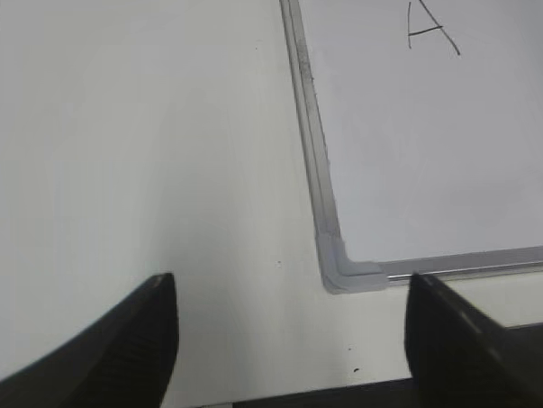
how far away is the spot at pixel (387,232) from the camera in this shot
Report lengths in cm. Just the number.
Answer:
37
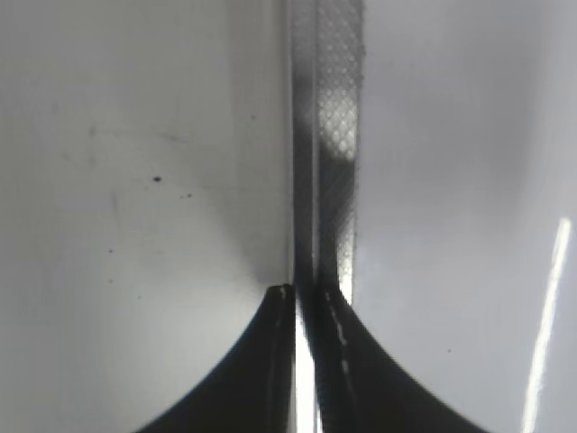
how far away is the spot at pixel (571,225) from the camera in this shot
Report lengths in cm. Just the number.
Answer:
13
